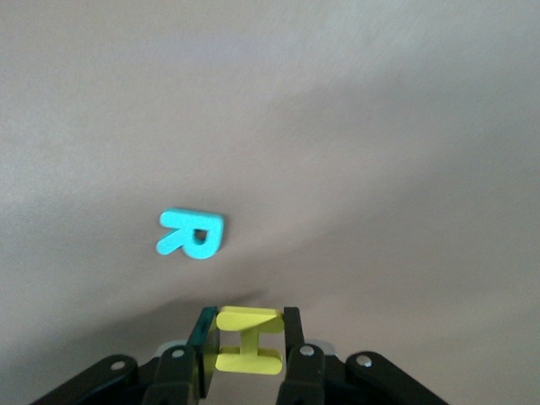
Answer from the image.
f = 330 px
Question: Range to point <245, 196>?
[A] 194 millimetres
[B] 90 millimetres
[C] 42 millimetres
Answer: A

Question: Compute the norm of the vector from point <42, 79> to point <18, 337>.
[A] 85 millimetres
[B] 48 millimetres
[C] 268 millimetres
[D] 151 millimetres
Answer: D

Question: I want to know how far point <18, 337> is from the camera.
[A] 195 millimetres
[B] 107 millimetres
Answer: A

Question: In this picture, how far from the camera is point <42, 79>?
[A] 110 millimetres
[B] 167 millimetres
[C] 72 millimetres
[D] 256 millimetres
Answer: B

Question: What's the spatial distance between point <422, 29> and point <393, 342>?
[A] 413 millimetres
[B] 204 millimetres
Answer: B

